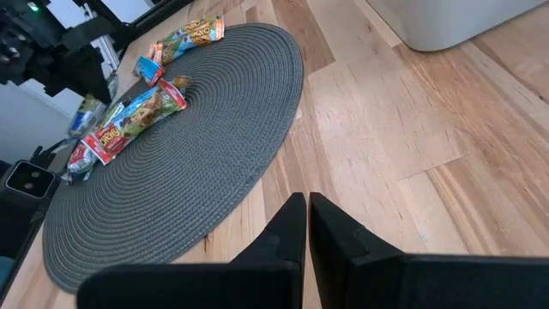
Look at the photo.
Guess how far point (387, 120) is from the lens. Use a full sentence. The depth of point (387, 120) is 19.7cm.
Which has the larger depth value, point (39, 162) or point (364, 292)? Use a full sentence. Comparing point (364, 292) and point (39, 162), the more distant object is point (39, 162).
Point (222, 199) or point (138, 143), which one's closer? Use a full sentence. In this photo, of point (138, 143) and point (222, 199), the one closer to the camera is point (222, 199).
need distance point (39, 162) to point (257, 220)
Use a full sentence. Measured in 3D, the distance from point (39, 162) to point (257, 220) is 37.2cm.
